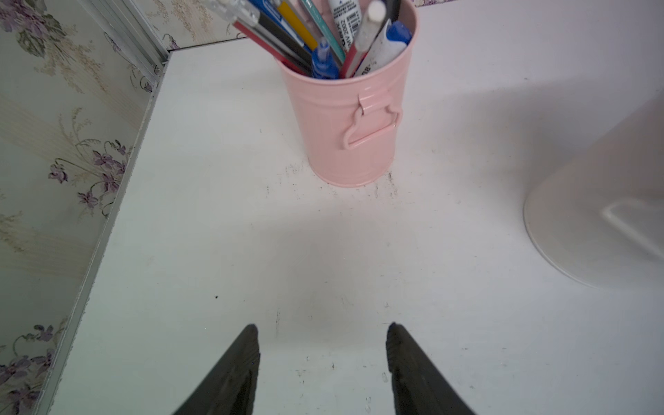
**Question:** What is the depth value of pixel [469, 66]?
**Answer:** ~0.272 meters.

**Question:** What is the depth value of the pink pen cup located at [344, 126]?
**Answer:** ~0.154 meters.

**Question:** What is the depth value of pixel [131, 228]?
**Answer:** ~0.246 meters.

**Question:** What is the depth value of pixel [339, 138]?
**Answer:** ~0.164 meters.

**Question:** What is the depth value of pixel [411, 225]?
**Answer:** ~0.206 meters.

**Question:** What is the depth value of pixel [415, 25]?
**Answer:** ~0.138 meters.

